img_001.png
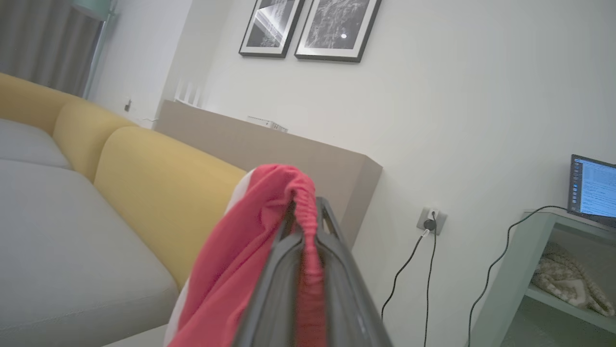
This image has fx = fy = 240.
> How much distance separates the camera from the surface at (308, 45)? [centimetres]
131.3 centimetres
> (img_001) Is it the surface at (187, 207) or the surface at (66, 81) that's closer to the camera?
The surface at (187, 207)
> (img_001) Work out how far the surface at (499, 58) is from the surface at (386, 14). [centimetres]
55.9 centimetres
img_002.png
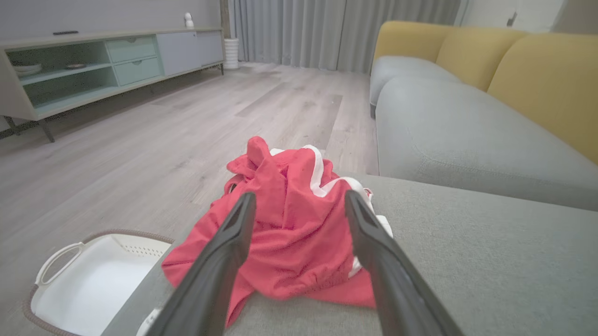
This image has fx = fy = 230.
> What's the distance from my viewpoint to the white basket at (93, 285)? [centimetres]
50.9 centimetres
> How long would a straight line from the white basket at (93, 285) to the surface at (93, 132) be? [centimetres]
130.1 centimetres
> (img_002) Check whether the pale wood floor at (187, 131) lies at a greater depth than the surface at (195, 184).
Yes
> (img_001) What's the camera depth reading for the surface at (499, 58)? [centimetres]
86.8 centimetres
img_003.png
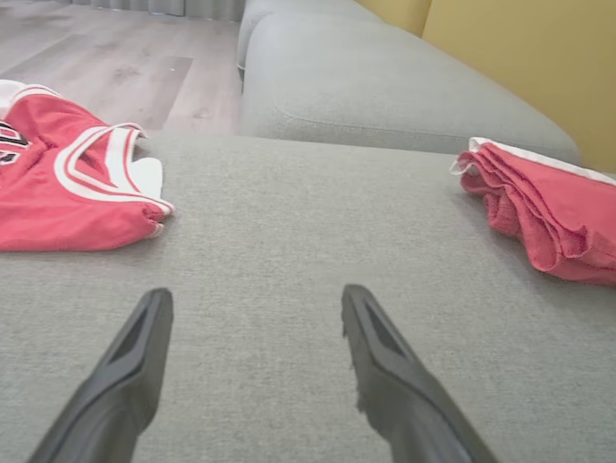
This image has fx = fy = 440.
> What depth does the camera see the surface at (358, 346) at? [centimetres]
9.1 centimetres
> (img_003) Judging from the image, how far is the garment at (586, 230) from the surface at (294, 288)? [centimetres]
18.3 centimetres
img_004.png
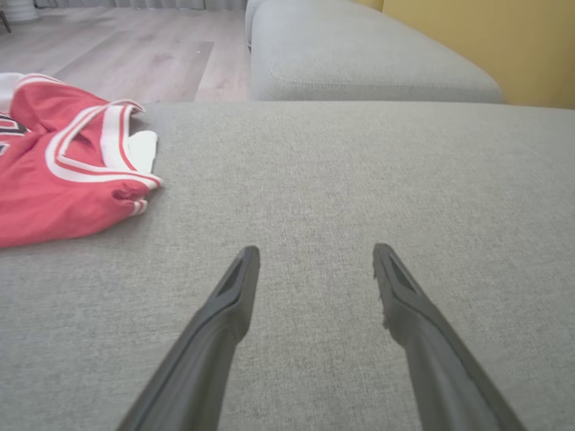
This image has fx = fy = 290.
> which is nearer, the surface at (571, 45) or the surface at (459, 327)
The surface at (459, 327)
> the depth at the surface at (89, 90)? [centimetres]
140.8 centimetres
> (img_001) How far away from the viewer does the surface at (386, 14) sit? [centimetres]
112.9 centimetres
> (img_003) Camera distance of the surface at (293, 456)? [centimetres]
18.6 centimetres
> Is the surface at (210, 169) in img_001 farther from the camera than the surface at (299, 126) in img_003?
Yes
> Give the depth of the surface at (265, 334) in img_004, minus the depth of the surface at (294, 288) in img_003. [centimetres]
-11.5 centimetres
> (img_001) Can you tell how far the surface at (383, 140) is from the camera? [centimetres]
105.9 centimetres
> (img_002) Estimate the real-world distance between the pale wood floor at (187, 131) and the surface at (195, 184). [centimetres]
59.6 centimetres
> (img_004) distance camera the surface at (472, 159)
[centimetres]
26.7 centimetres
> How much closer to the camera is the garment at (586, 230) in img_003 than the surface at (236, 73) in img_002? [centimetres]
266.8 centimetres
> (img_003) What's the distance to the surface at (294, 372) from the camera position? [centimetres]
21.8 centimetres
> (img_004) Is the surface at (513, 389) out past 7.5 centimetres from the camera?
Yes
